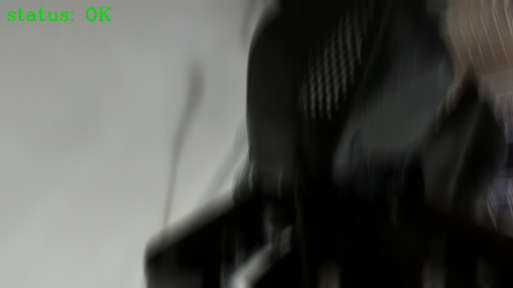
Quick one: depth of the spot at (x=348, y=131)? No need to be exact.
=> Depth: 15 cm.
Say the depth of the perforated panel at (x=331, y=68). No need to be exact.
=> Maybe 14 cm.
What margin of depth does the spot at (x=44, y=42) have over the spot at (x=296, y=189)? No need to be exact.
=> 45 cm.
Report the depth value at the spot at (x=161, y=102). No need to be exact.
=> The depth is 68 cm.
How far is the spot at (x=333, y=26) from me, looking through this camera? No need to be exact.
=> Approximately 14 cm.
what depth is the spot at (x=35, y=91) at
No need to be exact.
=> 54 cm from the camera.
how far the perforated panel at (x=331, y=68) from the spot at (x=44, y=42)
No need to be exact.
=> About 65 cm, straight-line.
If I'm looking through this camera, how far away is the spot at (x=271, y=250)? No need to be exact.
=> 12 cm or so.
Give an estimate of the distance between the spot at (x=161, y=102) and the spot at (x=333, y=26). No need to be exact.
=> Best guess: 60 cm.
